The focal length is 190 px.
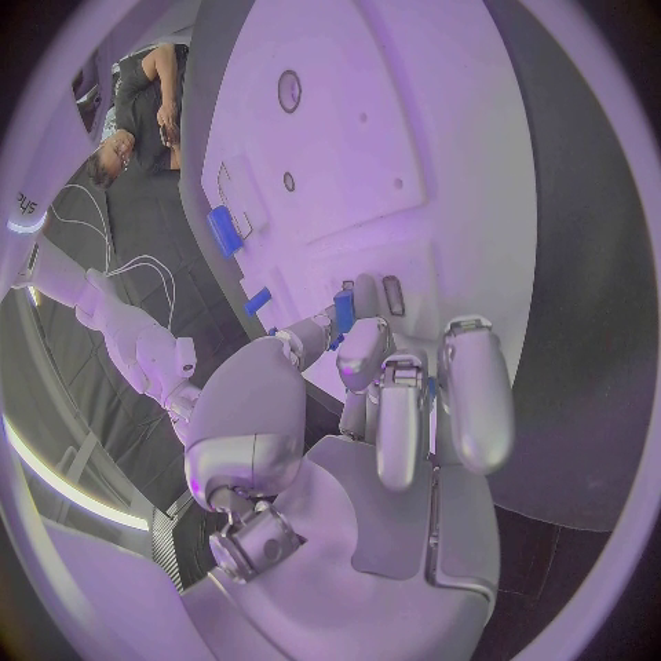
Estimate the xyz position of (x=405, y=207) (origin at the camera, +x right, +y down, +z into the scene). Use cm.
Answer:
(3.4, -4.7, 7.8)

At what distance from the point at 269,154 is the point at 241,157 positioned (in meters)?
0.051

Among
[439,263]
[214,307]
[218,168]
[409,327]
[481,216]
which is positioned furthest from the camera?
[214,307]

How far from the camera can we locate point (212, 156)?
6.98 inches

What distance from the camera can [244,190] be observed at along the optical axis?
15.0cm

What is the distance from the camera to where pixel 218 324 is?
41.03 inches

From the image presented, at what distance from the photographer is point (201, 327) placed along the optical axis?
963 millimetres

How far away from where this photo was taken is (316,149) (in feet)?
0.296

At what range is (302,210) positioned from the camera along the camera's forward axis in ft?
0.413

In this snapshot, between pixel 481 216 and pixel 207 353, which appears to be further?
pixel 207 353

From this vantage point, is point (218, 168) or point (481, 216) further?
point (218, 168)

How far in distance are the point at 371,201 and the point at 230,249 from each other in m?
0.221

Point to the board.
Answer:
(455, 126)

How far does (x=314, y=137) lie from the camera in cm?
8.6

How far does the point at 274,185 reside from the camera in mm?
132

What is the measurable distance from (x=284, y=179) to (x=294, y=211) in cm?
2.1

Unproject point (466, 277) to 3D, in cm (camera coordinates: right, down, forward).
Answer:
(6.7, -2.2, 8.0)

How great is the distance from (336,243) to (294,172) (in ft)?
0.165
